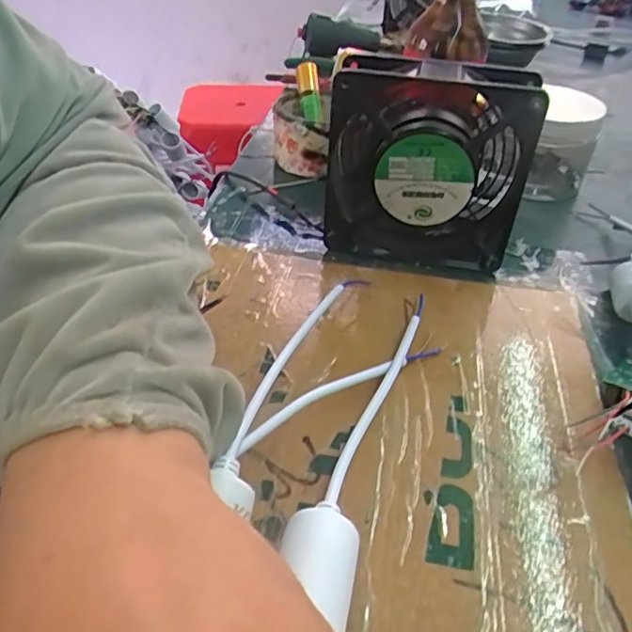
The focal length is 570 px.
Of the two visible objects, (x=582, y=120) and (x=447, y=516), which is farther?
(x=582, y=120)

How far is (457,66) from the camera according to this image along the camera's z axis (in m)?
0.32

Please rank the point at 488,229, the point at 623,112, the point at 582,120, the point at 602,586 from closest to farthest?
the point at 602,586, the point at 488,229, the point at 582,120, the point at 623,112

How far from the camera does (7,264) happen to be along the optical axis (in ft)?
0.71

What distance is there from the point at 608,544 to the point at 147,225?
0.764 ft

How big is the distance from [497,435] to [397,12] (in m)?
0.79

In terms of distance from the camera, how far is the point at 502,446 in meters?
0.27

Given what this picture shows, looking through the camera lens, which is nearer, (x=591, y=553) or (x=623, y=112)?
(x=591, y=553)

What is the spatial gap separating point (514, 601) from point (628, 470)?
0.09 metres

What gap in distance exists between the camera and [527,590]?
0.703 feet

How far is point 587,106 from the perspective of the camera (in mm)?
426

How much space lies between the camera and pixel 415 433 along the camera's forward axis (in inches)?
10.66

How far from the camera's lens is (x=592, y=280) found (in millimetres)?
377

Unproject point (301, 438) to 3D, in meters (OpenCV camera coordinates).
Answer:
(-0.007, 0.057, 0.264)

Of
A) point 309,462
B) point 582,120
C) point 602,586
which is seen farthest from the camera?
point 582,120

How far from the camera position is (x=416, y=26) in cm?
41.6

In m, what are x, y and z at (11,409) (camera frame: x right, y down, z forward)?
(-0.091, 0.028, 0.171)

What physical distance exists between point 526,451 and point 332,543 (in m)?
0.11

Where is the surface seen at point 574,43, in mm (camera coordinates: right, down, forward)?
(369, -389, 815)

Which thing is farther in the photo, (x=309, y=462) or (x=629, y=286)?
(x=629, y=286)

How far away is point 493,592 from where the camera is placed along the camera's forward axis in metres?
0.21

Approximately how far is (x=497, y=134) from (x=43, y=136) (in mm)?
240

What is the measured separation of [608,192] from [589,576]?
345 mm
